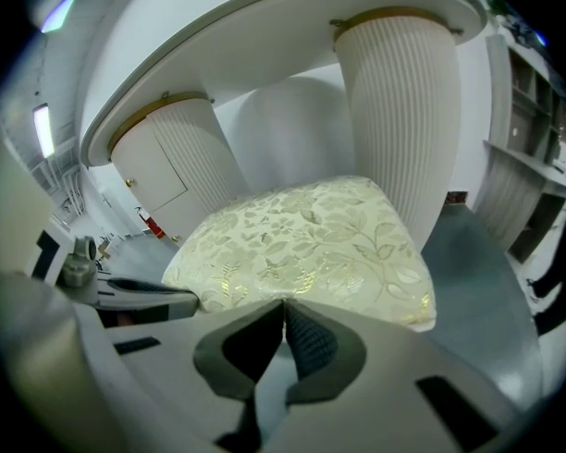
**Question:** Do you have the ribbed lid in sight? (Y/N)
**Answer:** N

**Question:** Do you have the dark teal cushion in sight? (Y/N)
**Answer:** N

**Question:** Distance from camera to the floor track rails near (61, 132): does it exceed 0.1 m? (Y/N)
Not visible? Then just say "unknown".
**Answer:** unknown

**Question:** What distance is the cushion near (313, 248) from the camera at? In metres, please. A rough figure will do. Number only. Not visible? Then just say "unknown".
**Answer:** 0.13

